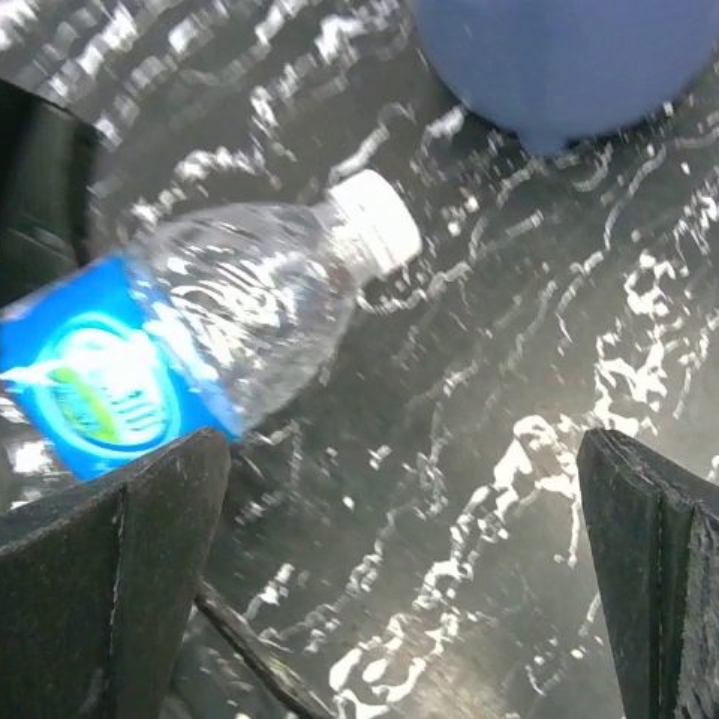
If this photo were printed mirror-reversed across a two-page spread, which page would the blue bin at (x=560, y=68) be on, left or right? Answer: Left
If you push the blue label at (x=98, y=390) sideways from its left side, as seen from the camera, does it move away from the gripper or toward the gripper? Answer: Toward the gripper
